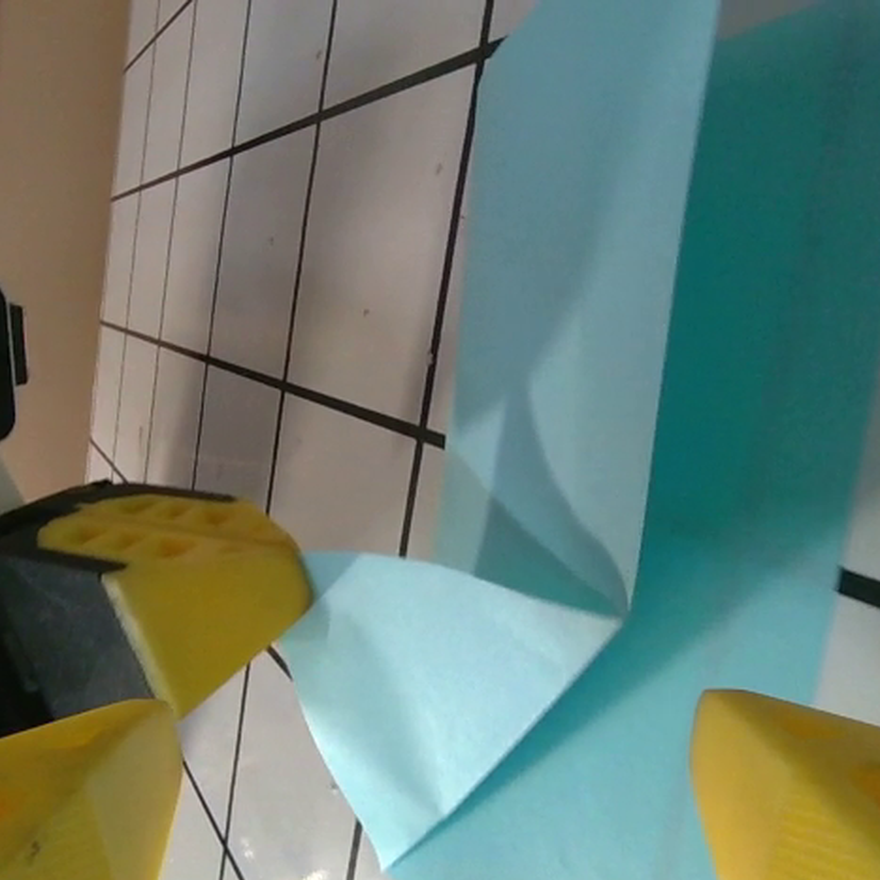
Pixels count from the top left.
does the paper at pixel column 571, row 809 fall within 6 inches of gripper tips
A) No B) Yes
B)
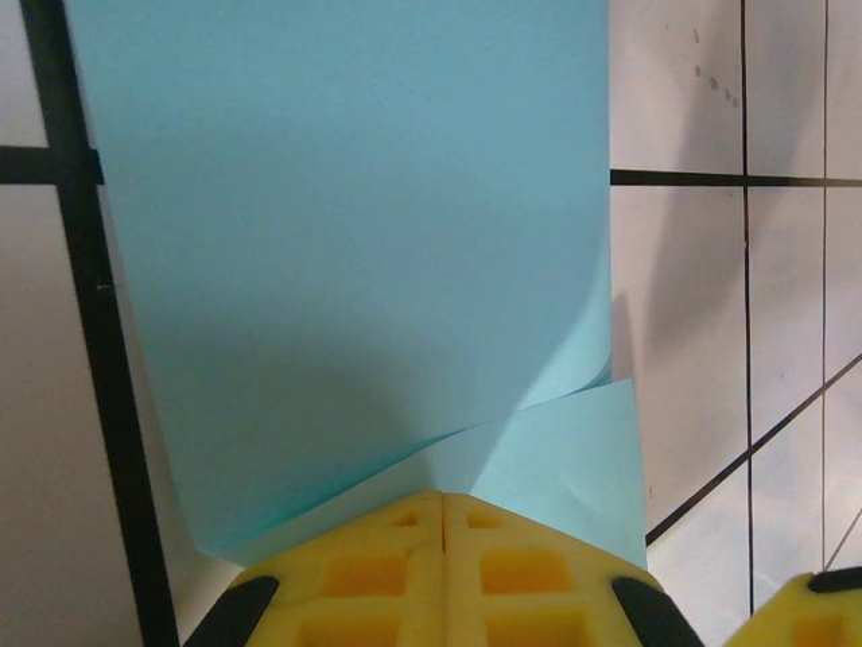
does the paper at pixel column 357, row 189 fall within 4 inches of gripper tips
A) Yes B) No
A)
